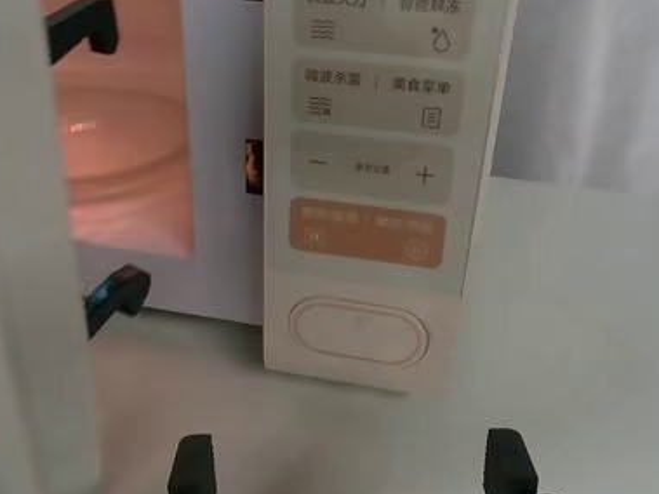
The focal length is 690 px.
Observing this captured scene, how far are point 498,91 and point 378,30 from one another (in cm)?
4.4

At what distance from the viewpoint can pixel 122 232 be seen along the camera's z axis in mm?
331

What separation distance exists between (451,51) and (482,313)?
18.4 cm

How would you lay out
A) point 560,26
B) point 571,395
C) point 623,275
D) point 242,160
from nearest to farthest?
point 242,160, point 571,395, point 623,275, point 560,26

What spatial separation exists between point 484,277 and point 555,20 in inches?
10.41

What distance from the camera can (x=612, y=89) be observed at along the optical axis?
0.562 metres

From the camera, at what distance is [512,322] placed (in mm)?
365

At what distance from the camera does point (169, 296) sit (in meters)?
0.316

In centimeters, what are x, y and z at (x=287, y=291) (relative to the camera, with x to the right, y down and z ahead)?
(-1.7, 1.8, 27.8)

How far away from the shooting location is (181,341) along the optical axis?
0.335m

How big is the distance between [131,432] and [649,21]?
486 mm

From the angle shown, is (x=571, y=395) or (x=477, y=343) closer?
(x=571, y=395)

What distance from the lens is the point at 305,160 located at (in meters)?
0.249

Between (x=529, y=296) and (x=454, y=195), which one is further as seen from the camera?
(x=529, y=296)

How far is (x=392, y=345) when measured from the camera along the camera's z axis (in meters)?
0.281

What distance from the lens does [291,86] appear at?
237 mm

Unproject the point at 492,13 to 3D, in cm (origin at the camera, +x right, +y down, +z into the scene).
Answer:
(5.1, -7.4, 21.3)
